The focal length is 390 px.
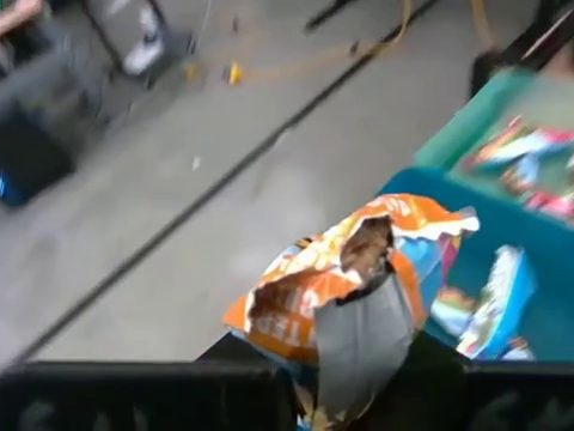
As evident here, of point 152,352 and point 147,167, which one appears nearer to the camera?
point 152,352

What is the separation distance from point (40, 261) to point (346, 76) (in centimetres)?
203.9

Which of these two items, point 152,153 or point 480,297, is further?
point 152,153

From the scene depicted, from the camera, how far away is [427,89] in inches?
79.90

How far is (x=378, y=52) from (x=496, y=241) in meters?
2.281

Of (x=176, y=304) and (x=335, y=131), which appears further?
(x=335, y=131)

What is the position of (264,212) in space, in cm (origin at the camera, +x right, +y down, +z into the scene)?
(-10.4, -1.3, 178.9)

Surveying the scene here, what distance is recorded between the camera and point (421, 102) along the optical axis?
1.971m

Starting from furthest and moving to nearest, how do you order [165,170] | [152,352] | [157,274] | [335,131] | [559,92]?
[165,170] > [335,131] > [157,274] > [152,352] > [559,92]

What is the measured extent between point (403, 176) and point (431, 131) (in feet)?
5.049

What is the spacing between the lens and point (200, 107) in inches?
103.02

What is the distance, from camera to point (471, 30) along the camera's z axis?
225.3cm

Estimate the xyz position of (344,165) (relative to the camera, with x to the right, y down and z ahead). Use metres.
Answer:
(0.270, -0.233, 1.838)

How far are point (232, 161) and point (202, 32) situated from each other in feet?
6.330

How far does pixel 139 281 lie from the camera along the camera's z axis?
1.733 meters

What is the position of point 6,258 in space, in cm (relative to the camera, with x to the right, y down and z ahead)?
(-161.9, 24.5, 214.5)

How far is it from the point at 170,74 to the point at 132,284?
2.007m

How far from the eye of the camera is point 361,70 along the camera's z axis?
2.321 m

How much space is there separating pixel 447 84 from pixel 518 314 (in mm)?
1931

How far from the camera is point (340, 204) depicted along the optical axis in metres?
1.687

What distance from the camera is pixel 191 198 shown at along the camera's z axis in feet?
6.629

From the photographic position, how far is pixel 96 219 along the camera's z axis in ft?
7.018

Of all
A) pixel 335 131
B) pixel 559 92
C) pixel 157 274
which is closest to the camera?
pixel 559 92
